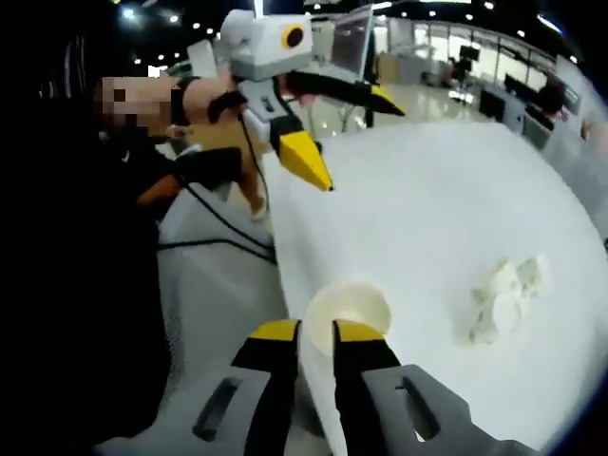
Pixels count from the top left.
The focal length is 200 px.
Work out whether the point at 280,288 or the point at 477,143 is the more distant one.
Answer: The point at 477,143
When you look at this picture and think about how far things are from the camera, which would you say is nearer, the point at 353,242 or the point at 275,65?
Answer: The point at 275,65
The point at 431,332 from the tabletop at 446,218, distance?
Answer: 20.8 cm
